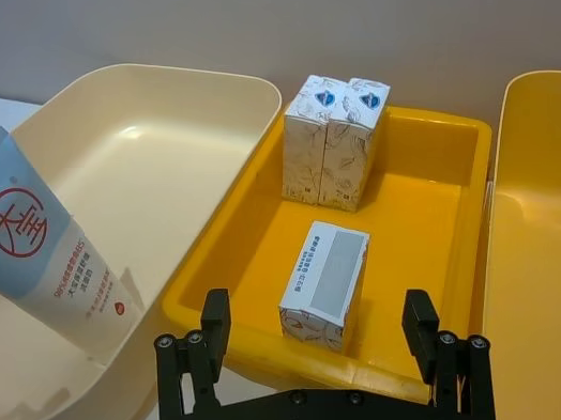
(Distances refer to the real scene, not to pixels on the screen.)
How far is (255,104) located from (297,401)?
356 millimetres

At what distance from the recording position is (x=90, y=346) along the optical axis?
28.6 cm

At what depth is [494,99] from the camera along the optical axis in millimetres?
341

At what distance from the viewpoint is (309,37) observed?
1.212 ft

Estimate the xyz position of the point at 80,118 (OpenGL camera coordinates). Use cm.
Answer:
(-22.2, 10.3, -47.4)

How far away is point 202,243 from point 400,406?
19.8cm

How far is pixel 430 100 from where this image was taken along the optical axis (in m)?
0.365

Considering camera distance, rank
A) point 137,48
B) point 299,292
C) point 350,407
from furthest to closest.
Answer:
point 137,48, point 299,292, point 350,407

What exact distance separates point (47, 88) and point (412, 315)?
575 mm

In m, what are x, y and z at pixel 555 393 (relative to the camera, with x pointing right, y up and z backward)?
(0.181, -0.121, -0.267)

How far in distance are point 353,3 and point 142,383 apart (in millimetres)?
320

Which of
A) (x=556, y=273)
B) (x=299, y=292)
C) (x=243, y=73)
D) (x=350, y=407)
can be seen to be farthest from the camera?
(x=243, y=73)

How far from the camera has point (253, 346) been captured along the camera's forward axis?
0.238 meters

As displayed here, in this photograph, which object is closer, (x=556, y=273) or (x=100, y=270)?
(x=100, y=270)

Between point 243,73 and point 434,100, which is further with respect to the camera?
point 243,73

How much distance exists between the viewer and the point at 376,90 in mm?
336

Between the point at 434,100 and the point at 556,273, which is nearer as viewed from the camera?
the point at 556,273

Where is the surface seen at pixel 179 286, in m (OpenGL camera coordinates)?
(-0.065, -0.049, -0.269)

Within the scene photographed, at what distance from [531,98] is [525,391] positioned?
21.2cm

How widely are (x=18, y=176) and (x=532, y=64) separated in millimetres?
353

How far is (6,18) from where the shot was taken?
0.500 metres

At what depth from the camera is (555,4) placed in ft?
0.917

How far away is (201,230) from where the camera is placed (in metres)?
0.291
